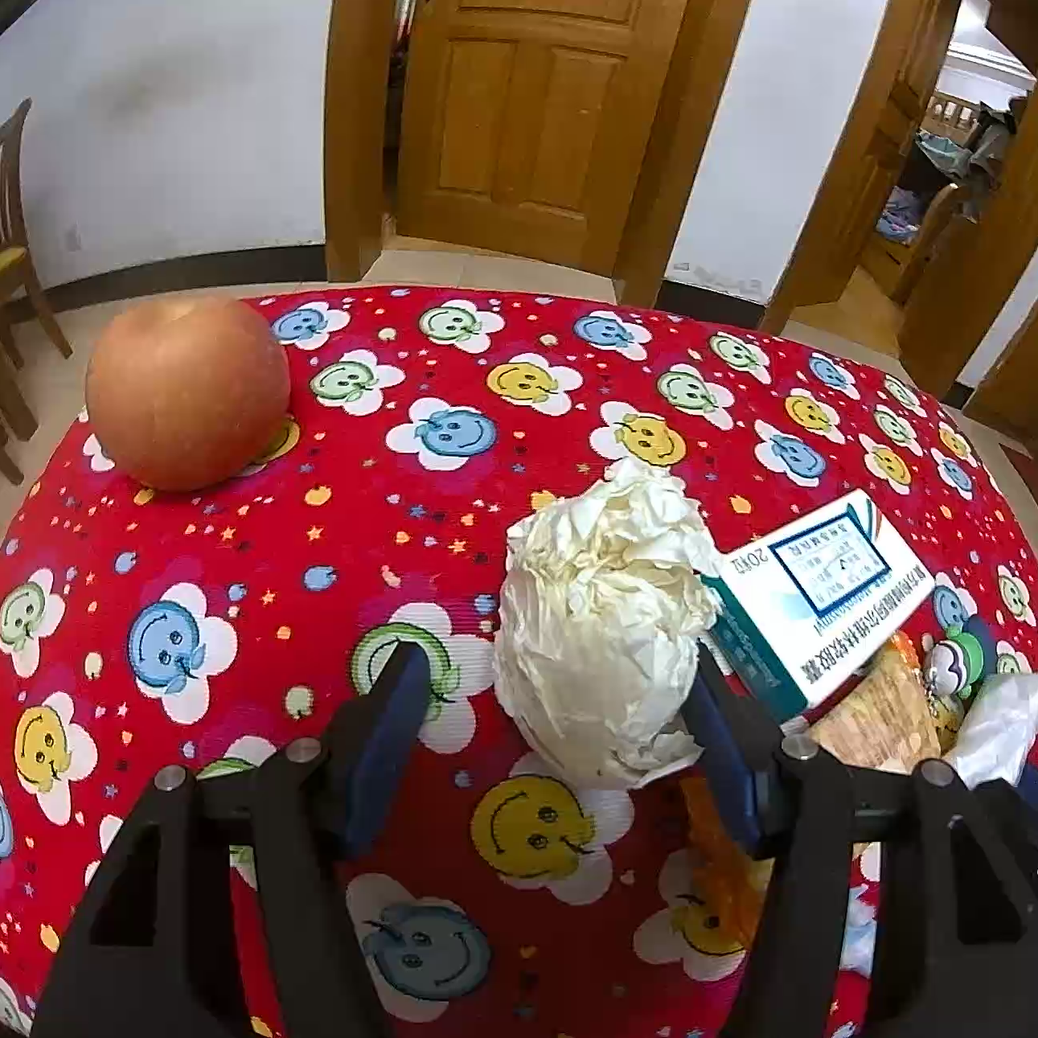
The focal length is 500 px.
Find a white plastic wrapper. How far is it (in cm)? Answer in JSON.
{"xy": [606, 604], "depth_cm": 9.1}
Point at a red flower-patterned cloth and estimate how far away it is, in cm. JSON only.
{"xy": [142, 629], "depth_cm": 10.4}
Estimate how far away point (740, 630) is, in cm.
12.3
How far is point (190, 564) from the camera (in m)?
0.120
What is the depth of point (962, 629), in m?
0.145
